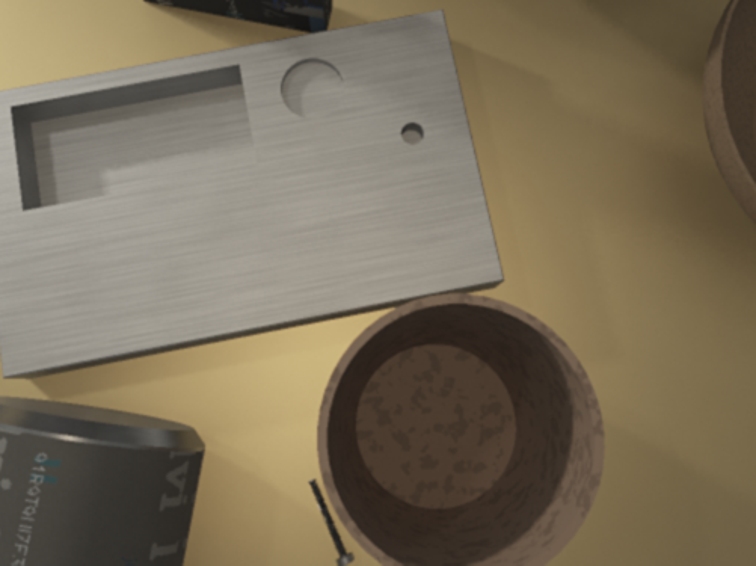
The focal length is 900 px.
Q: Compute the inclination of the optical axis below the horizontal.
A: approx. 83°
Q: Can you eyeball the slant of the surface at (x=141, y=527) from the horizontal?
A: approx. 49°
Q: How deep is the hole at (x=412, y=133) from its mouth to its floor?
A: approx. 0.9 cm
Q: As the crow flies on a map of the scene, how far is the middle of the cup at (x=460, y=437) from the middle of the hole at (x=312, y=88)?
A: approx. 11.1 cm
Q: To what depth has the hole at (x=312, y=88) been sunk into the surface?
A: approx. 0.4 cm
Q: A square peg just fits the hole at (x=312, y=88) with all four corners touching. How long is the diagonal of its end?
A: approx. 2.0 cm
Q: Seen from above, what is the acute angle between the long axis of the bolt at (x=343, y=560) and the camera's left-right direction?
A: approx. 66°
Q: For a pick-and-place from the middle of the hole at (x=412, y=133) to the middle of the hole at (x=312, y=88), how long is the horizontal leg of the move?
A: approx. 3.5 cm
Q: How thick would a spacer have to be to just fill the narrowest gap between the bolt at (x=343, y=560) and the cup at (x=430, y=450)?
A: approx. 1.4 cm
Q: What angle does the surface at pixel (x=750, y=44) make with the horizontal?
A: approx. 40°
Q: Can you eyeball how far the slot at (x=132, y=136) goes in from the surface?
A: approx. 1.8 cm
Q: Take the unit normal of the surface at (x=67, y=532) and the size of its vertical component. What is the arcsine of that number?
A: approx. 74°
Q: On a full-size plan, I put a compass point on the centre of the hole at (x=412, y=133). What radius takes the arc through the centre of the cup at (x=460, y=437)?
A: approx. 9.0 cm
